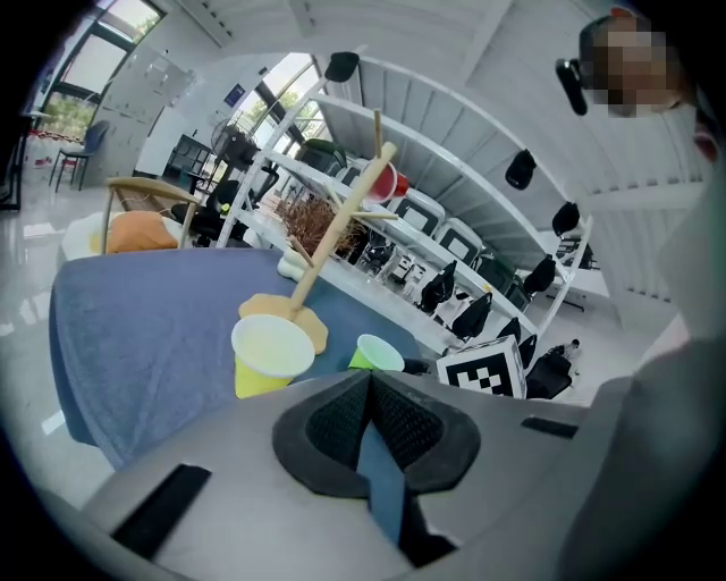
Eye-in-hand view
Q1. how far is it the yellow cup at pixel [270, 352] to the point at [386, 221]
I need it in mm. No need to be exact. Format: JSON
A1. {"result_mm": 725}

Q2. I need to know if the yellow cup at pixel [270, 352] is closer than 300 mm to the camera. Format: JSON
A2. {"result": true}

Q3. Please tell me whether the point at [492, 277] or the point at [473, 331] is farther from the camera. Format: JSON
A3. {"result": "point at [492, 277]"}

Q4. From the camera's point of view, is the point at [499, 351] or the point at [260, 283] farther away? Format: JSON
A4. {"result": "point at [260, 283]"}

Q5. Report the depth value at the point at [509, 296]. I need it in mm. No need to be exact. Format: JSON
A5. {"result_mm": 931}

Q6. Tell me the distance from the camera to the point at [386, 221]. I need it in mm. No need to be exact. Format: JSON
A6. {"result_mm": 740}

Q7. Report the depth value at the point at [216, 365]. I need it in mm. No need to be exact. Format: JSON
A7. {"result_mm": 140}

